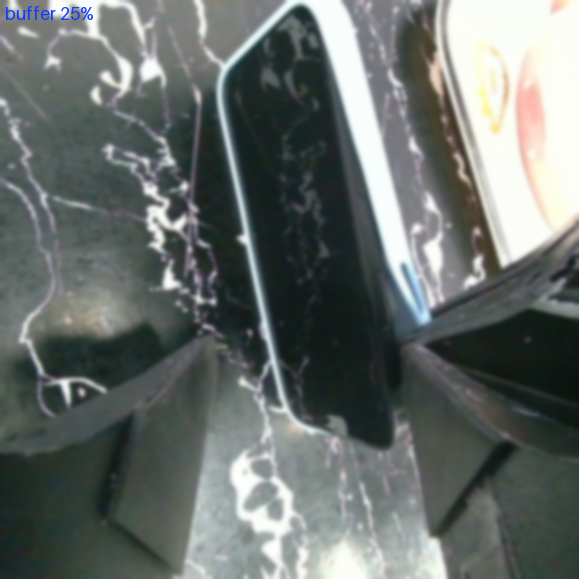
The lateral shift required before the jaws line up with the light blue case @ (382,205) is 2.2 cm right.
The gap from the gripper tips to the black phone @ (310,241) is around 3.9 cm.
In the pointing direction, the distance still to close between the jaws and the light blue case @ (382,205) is 3.3 cm.
